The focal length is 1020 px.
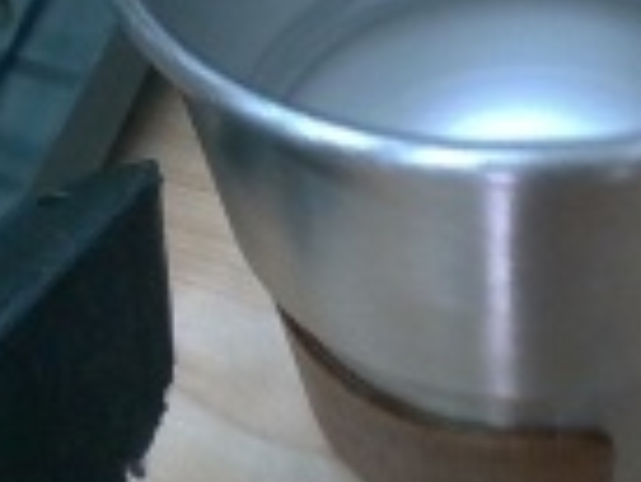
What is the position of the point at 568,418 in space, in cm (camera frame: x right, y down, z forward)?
(2.7, 1.9, 10.8)

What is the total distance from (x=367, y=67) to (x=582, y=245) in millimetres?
58

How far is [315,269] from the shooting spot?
3.76 inches

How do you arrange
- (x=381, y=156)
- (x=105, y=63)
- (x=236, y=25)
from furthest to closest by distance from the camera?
1. (x=105, y=63)
2. (x=236, y=25)
3. (x=381, y=156)

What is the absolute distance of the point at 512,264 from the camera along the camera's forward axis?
0.272 feet

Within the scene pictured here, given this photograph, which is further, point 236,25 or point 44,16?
point 44,16

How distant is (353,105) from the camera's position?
0.424ft

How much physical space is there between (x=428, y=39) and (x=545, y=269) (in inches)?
2.25

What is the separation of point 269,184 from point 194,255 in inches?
3.50

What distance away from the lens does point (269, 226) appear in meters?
0.095

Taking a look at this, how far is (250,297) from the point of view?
6.63 inches

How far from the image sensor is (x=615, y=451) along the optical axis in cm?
11.7

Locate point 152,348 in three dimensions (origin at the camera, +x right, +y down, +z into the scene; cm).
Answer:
(-1.4, 0.9, 9.0)

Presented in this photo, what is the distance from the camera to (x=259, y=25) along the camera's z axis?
126 millimetres

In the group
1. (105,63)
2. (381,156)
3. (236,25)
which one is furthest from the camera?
(105,63)

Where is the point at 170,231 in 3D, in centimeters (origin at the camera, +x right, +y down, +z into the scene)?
(-2.5, -0.2, 17.9)

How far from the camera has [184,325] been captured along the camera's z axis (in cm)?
16.8

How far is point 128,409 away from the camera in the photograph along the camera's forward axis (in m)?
0.087

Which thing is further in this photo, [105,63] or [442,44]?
[105,63]

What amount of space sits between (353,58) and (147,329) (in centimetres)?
5.7

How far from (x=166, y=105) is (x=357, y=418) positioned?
0.093 metres

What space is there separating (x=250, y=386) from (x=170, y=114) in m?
0.061
